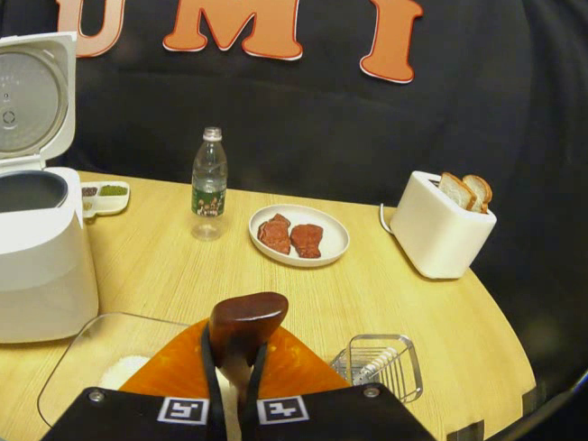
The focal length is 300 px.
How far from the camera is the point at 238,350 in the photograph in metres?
0.100

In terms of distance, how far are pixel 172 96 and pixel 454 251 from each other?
2.514ft

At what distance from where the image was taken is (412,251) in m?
0.553

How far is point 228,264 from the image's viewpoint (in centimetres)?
48.4

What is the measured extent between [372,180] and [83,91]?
3.005 feet

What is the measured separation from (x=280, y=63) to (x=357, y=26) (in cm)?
24.5

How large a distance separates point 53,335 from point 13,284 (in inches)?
4.51

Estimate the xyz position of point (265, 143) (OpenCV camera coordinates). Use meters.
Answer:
(-0.072, -0.231, 0.740)

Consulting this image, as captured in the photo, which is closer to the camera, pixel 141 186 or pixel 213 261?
pixel 213 261

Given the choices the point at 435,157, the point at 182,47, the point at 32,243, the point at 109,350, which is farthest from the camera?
the point at 435,157

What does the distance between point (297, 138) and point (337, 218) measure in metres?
0.263

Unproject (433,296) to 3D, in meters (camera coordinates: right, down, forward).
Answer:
(0.260, 0.159, 0.465)

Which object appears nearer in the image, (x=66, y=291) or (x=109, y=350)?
(x=66, y=291)

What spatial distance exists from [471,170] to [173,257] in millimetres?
940

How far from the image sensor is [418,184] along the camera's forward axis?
568mm

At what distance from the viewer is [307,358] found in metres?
0.100

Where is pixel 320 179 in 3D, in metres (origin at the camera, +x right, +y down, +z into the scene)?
(0.078, -0.132, 0.813)

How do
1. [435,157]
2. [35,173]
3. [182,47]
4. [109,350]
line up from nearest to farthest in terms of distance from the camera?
[109,350], [35,173], [182,47], [435,157]

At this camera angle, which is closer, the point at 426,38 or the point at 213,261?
the point at 213,261

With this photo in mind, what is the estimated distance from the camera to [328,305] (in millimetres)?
431

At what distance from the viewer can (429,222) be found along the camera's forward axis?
51.4cm

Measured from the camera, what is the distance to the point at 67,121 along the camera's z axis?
307 mm

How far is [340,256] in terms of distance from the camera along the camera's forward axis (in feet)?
1.806
